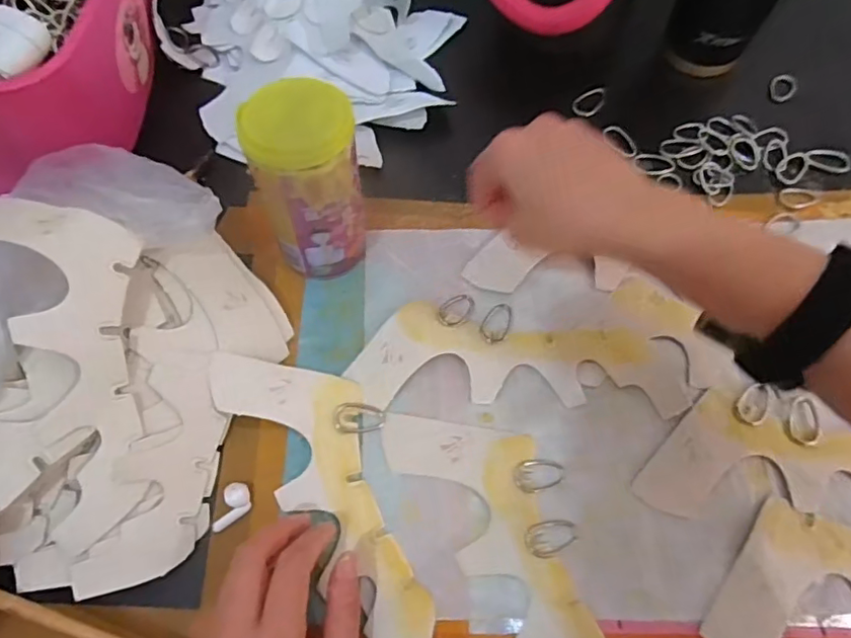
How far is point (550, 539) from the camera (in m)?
0.35
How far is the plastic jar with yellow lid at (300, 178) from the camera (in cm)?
37.8
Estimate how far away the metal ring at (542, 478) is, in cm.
36.9
